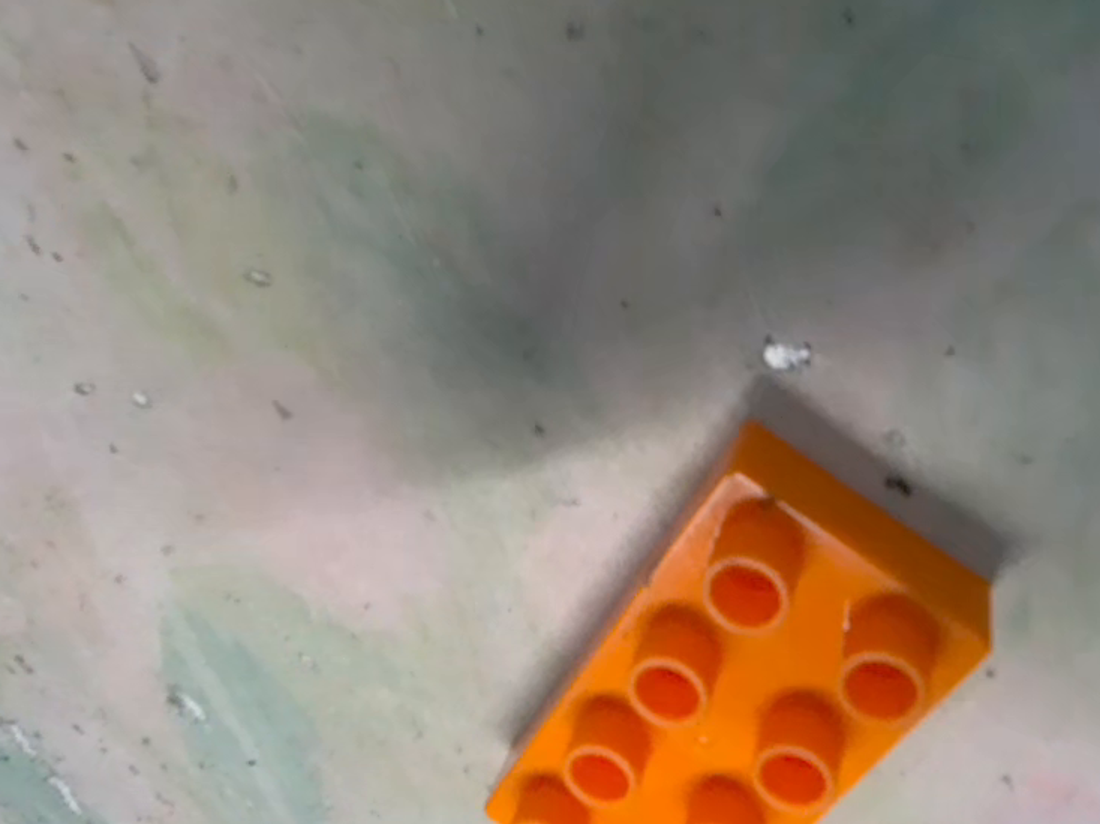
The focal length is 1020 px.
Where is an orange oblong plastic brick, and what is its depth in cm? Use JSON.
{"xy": [798, 634], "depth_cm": 10.5}
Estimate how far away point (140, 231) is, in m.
0.119
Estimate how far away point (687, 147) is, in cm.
9.8
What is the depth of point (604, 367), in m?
0.110
